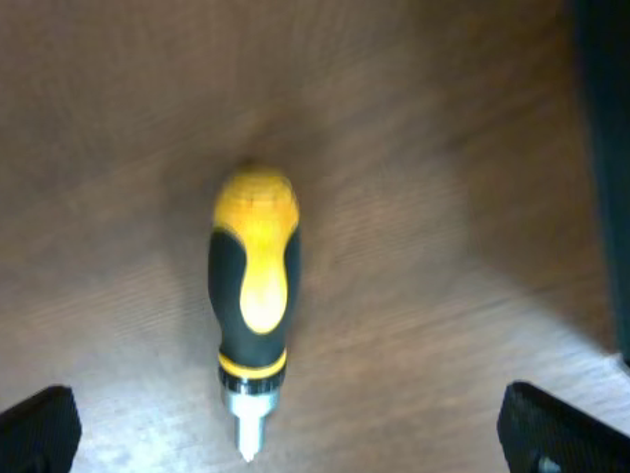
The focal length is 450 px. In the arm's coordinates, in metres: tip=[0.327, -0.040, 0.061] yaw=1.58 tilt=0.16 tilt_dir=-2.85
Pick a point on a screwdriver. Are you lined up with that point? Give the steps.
Screwdriver: pixel (255, 235)
Where the gripper would land: (296, 307)
Offset right in the picture ≈ -0.012 m
Offset up in the picture ≈ 0.025 m
Picture right, in the arm's axes = (cos(yaw), sin(yaw)) = (cos(1.58), sin(1.58)) = (-0.009, 1.000)
Picture up, in the arm's axes = (-sin(yaw), cos(yaw)) = (-1.000, -0.009)
Move = offset right × picture right + offset up × picture up = -0.012 × (-0.009, 1.000) + 0.025 × (-1.000, -0.009) = (-0.025, -0.012) m
Target = tip + move = (0.327, -0.040) + (-0.025, -0.012) = (0.302, -0.052) m
Distance to move = √((-0.025)² + (-0.012)²) = 0.028 m
Lined up (within 0.02 m)? 0.028 ≥ 0.02, so no
